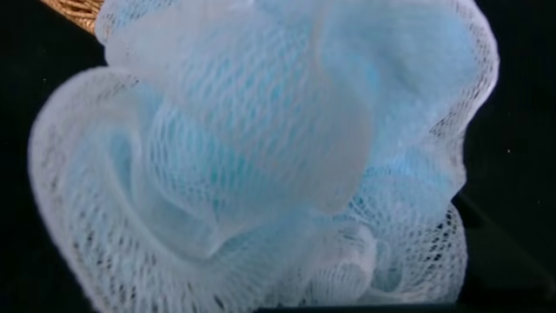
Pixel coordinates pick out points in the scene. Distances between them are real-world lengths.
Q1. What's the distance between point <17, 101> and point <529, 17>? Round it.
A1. Approximately 32 cm.

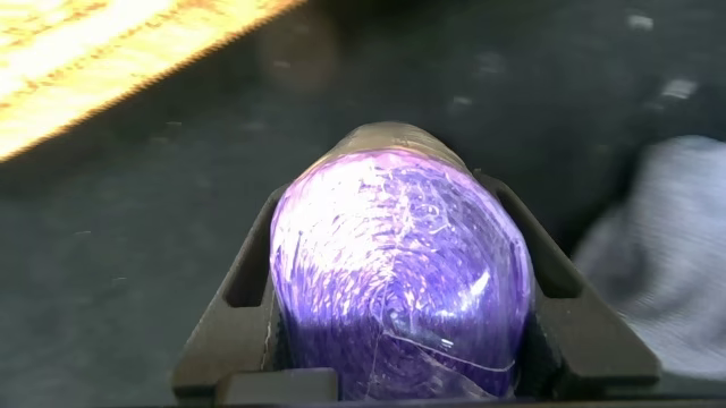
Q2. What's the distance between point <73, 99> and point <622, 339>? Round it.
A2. Approximately 20 cm.

